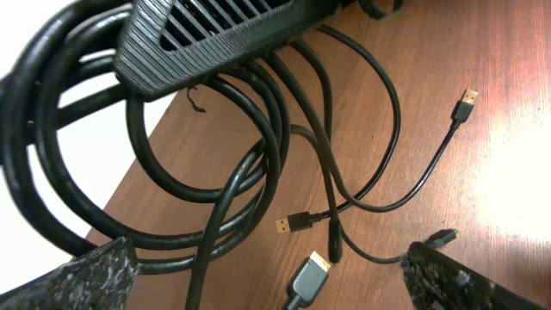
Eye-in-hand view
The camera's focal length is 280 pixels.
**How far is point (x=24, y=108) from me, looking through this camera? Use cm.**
7.3

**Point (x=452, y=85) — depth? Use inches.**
18.3

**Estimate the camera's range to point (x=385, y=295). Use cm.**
34.2

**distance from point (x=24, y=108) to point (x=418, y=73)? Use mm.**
553

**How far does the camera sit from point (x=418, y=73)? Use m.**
0.501

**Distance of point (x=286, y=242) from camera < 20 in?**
yes

